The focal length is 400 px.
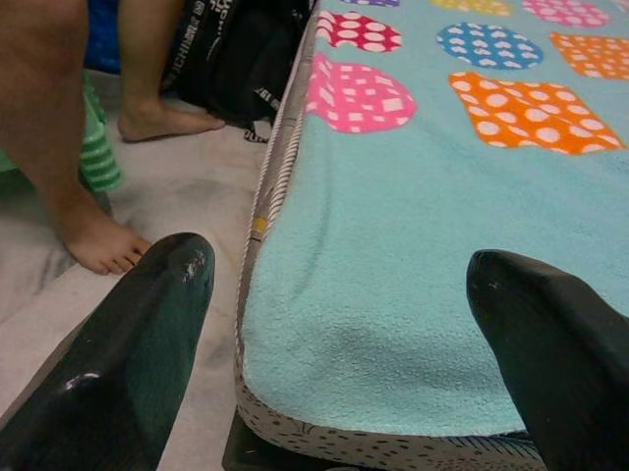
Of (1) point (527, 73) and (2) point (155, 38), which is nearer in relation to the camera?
(1) point (527, 73)

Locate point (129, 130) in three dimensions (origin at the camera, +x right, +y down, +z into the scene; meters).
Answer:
(-0.448, -0.246, 0.952)

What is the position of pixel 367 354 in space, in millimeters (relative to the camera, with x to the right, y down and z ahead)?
(27, 66, 215)

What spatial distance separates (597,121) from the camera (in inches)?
15.30

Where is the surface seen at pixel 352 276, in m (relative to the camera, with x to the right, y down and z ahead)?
(0.021, 0.025, 0.236)

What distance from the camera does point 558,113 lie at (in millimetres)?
397

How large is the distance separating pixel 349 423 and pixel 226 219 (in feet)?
2.234

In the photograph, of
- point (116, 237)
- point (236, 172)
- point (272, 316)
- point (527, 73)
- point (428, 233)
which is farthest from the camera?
point (236, 172)

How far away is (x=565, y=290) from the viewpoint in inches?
2.80

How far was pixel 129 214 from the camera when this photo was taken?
851 mm

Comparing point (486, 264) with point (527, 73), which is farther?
point (527, 73)

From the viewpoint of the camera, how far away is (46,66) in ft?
1.601

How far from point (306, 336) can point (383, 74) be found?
12.52 inches

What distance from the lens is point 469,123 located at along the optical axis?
367 millimetres

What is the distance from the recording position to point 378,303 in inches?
8.88

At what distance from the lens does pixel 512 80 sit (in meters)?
0.443

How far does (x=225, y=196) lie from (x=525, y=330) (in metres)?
0.858

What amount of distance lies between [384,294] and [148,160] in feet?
2.893

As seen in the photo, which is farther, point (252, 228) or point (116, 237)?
point (116, 237)

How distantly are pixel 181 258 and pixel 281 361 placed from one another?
145 mm

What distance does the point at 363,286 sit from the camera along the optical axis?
0.762ft

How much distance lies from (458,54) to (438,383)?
418 millimetres

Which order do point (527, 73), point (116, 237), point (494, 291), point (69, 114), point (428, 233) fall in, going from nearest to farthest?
point (494, 291)
point (428, 233)
point (527, 73)
point (69, 114)
point (116, 237)
